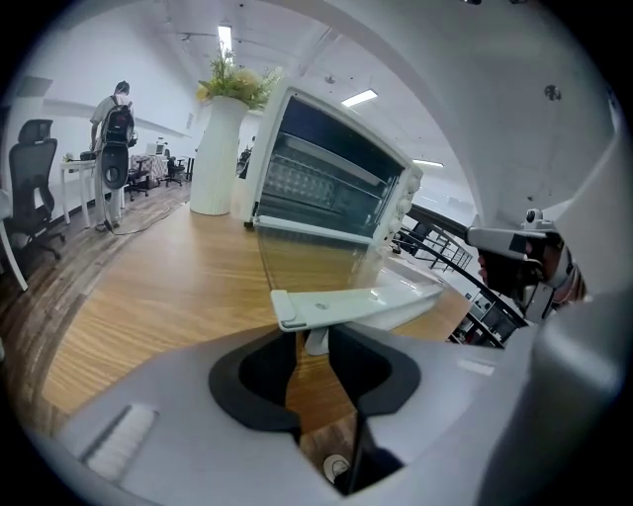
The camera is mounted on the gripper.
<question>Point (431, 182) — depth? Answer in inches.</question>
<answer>163.9in</answer>
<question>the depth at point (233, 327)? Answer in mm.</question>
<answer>102mm</answer>
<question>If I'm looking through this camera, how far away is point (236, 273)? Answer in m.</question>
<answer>0.161m</answer>
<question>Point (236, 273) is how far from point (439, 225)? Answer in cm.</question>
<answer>113.4cm</answer>
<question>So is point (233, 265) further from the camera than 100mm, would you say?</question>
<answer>yes</answer>
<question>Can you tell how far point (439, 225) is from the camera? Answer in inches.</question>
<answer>31.5in</answer>
